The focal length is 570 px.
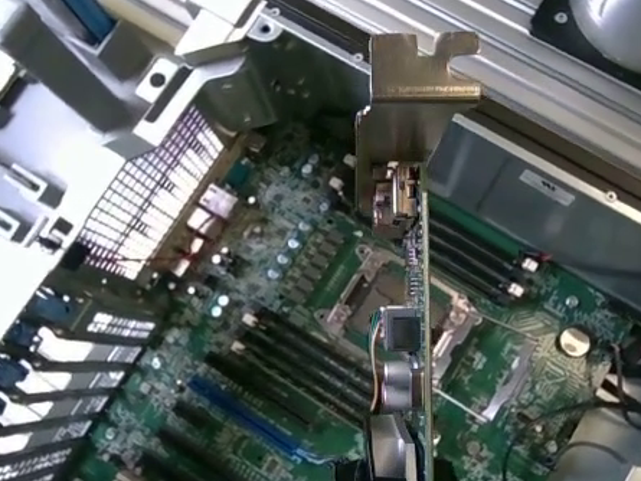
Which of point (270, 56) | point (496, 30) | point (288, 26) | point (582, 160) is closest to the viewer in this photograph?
point (582, 160)

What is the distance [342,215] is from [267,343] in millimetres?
108

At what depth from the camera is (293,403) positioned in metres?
0.395

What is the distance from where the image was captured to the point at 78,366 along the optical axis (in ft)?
1.125

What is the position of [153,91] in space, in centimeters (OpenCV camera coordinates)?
(-8.9, -7.9, 30.9)

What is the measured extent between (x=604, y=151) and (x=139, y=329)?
370mm

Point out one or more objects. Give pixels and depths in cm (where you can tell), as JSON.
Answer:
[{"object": "green motherboard", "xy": [277, 346], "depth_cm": 40.2}, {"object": "gpu", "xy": [401, 346]}]

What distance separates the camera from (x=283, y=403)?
0.396 metres

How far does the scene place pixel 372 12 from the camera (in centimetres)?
48.1

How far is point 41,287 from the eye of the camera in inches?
10.99

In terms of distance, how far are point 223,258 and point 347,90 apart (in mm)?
162

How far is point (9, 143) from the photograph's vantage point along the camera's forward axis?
0.485m

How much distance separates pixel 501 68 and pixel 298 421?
318 millimetres

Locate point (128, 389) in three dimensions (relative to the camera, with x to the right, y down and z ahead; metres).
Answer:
(-0.139, 0.109, 0.414)

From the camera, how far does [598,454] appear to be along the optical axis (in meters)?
0.374

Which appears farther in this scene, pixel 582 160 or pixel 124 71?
pixel 124 71

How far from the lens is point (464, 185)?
1.201 feet

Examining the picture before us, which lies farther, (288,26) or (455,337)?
(455,337)
